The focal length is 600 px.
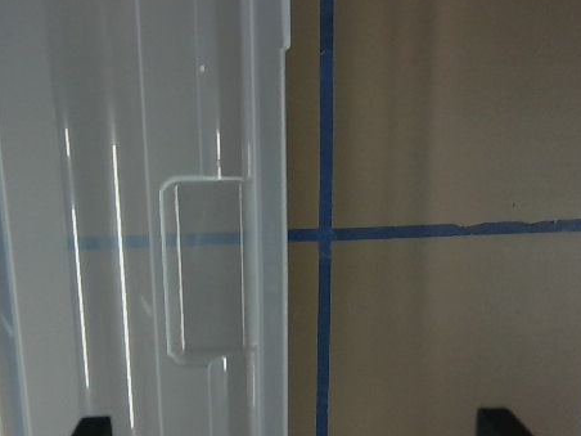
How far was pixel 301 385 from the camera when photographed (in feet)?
1.608

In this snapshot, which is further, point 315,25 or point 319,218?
point 319,218

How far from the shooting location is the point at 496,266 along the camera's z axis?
491 millimetres

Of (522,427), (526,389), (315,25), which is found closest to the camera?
(522,427)

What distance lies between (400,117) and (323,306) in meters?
0.158

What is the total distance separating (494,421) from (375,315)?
1.138 ft

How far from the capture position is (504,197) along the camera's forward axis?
0.478 m

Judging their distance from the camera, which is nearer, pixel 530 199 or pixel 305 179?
pixel 305 179

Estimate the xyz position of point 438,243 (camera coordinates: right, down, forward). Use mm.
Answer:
(116, 20, 479)

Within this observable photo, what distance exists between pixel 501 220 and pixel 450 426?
0.590ft

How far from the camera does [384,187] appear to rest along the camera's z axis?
46.3 centimetres

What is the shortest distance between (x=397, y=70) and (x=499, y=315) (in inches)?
8.51

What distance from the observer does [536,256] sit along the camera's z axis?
493 millimetres

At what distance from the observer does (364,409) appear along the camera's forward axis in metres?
0.502

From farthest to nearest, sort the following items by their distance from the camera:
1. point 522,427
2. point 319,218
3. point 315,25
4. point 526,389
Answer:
point 526,389, point 319,218, point 315,25, point 522,427

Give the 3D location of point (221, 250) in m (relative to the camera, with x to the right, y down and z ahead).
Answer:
(-0.048, 0.022, 0.413)

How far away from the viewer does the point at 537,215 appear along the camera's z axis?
0.486m

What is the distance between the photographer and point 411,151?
45.9cm

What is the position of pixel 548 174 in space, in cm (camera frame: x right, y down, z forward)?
(19.9, -3.4, 47.9)

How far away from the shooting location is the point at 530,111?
46.6 cm

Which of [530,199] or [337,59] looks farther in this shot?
[530,199]

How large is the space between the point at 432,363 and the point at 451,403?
4.1 cm

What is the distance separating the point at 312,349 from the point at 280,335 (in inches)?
8.53
